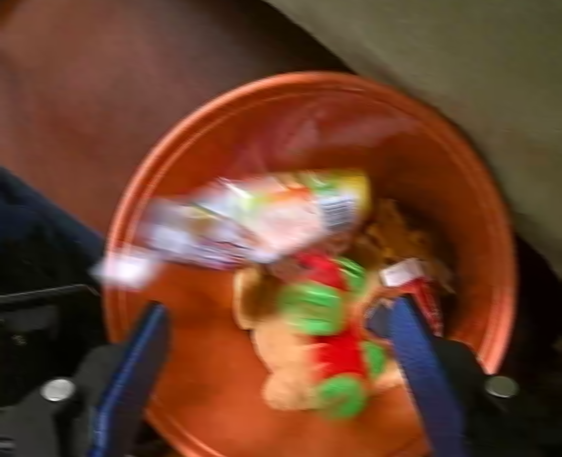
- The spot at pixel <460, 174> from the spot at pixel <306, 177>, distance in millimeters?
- I get 140 millimetres.
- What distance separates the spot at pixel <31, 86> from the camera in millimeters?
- That's 859 millimetres.
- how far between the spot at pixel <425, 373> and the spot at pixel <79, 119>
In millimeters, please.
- Estimated: 824 millimetres.
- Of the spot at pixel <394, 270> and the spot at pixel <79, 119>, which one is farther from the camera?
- Farther: the spot at pixel <79, 119>
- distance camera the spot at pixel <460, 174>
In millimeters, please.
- Roughly 205 millimetres from the viewpoint.
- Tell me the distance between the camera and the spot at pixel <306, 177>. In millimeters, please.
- Close to 323 millimetres.
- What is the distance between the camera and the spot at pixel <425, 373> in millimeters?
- That's 90 millimetres.
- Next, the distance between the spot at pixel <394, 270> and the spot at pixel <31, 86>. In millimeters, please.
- ~963 millimetres
